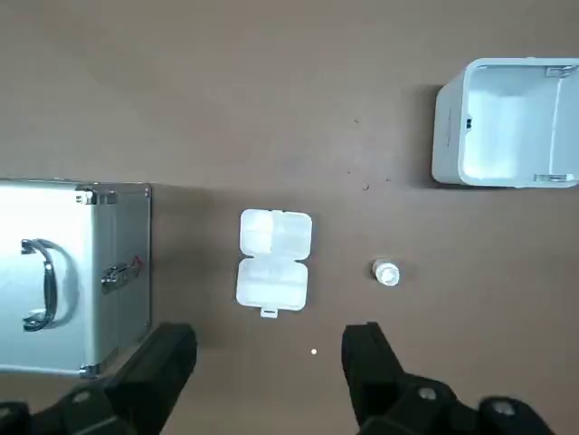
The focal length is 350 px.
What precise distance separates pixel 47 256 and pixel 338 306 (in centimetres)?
41.1

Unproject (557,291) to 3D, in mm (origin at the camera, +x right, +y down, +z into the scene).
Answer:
(414, 109, 541)

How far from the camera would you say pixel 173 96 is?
54.7cm

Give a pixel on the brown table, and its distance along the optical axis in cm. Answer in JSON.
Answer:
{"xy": [226, 91], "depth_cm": 54.1}

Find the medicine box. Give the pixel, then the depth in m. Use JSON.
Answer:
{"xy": [274, 258], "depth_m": 0.552}

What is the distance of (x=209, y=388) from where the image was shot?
599 millimetres

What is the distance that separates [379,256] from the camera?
1.822 feet

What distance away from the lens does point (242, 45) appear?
1.743ft

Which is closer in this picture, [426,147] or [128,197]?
[128,197]

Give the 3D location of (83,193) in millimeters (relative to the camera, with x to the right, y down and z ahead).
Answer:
(-248, -33, 413)

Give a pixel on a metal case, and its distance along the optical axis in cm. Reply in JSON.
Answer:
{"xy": [72, 272], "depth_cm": 42.3}

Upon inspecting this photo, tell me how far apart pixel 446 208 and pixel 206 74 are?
42.5 cm

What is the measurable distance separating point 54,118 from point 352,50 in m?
0.48

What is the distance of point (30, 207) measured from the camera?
41.6 centimetres

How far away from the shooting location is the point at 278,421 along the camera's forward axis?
0.60m

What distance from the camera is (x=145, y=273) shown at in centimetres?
55.7

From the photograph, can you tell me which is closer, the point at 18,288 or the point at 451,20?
the point at 18,288

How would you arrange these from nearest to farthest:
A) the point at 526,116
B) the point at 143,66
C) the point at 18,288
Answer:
the point at 18,288 → the point at 526,116 → the point at 143,66

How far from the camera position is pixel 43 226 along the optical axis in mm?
418

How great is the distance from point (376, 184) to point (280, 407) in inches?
15.99
